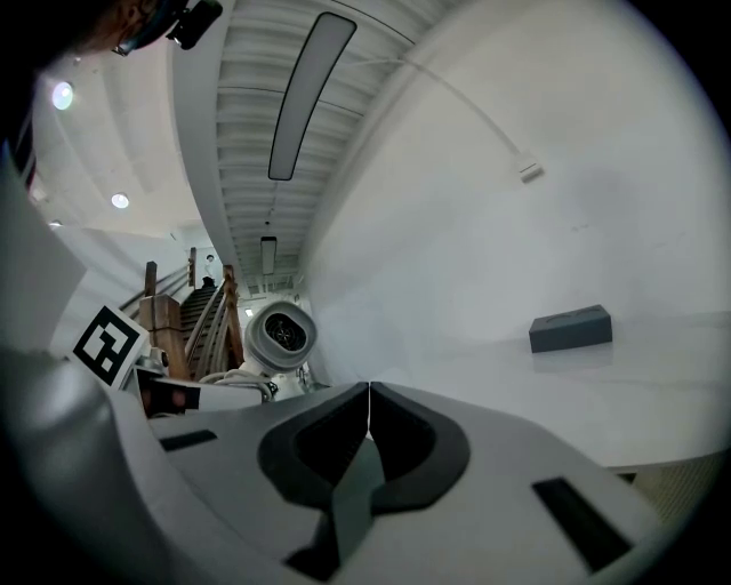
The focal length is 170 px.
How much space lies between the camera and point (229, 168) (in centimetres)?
109.6

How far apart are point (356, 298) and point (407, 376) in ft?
2.434

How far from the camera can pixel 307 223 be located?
227.2cm

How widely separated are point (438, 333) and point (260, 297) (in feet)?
13.616

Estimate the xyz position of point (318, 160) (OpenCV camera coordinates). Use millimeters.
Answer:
(-491, -1321, 1413)

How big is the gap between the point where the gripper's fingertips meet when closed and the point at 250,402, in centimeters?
12.4

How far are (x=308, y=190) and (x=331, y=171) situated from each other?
34.8 cm

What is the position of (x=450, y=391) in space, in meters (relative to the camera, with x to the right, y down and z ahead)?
(0.446, 0.523, 0.811)

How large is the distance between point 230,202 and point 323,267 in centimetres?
130.8

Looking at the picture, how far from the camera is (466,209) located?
631 millimetres

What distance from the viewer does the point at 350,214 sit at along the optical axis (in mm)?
1380

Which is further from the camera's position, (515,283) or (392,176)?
(392,176)

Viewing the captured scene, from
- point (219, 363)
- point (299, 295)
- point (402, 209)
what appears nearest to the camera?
point (402, 209)

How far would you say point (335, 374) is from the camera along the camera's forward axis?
2256 mm

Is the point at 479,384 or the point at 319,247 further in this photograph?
the point at 319,247

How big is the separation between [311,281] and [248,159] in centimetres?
173.0

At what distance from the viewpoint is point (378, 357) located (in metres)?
1.334

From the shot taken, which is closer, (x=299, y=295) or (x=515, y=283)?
(x=515, y=283)

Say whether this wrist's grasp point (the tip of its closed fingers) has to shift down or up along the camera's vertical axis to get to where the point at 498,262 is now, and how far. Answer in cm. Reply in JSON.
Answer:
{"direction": "up", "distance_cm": 17.8}

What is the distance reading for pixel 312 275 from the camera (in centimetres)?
243.7

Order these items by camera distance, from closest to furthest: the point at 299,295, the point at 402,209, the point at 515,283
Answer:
the point at 515,283 → the point at 402,209 → the point at 299,295

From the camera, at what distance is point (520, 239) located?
48.5cm

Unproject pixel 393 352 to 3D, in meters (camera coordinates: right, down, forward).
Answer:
(0.179, 0.408, 1.173)

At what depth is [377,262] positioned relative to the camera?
1.176 m

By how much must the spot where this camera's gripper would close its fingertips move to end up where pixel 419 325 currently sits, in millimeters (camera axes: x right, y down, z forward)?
(300, 120, 841)

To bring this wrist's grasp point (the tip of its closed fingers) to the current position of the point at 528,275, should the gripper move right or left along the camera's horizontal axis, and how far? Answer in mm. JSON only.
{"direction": "right", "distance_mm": 578}

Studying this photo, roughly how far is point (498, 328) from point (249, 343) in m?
0.791
